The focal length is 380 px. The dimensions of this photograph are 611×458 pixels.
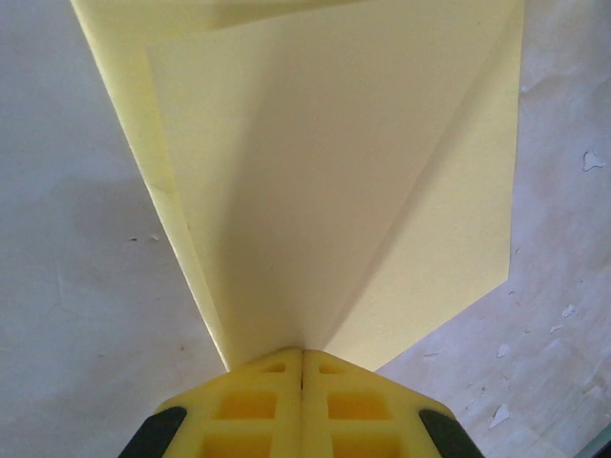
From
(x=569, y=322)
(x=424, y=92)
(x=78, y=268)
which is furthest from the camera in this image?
(x=569, y=322)

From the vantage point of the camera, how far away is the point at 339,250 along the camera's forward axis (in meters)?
0.088

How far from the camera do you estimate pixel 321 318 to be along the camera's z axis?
92 millimetres

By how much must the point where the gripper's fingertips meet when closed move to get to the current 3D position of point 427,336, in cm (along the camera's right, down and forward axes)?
(4.0, -0.1, 2.5)

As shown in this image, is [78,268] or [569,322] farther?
[569,322]

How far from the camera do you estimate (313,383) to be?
0.238 ft

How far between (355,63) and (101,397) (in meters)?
0.081

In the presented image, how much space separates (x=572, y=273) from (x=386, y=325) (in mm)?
106

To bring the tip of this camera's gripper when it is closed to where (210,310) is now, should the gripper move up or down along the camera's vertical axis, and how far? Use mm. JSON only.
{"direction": "up", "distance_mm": 18}

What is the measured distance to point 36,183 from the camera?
5.5 cm

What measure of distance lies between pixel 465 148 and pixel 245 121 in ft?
0.203

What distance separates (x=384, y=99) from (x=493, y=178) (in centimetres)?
5.0

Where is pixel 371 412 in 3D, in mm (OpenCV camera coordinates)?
(14, 35, 72)

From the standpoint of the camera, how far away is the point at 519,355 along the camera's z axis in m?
0.159

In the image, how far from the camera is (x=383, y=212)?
0.091 m

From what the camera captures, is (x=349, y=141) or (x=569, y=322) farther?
(x=569, y=322)

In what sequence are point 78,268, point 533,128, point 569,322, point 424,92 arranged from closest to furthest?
point 78,268, point 424,92, point 533,128, point 569,322

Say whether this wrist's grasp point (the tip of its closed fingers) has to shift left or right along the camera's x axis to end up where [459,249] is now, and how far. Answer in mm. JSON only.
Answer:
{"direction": "right", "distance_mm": 47}

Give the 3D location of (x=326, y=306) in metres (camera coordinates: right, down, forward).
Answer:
(0.007, 0.018, 0.092)

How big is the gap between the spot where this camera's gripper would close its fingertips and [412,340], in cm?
4.1

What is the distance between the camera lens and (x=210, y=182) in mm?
68

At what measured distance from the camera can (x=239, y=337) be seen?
82mm

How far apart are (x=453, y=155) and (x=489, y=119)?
15 millimetres

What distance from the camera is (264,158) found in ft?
0.234

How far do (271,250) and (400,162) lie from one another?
3.7 cm

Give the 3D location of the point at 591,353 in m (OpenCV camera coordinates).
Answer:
(0.161, 0.067, 0.205)

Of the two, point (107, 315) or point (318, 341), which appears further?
point (318, 341)
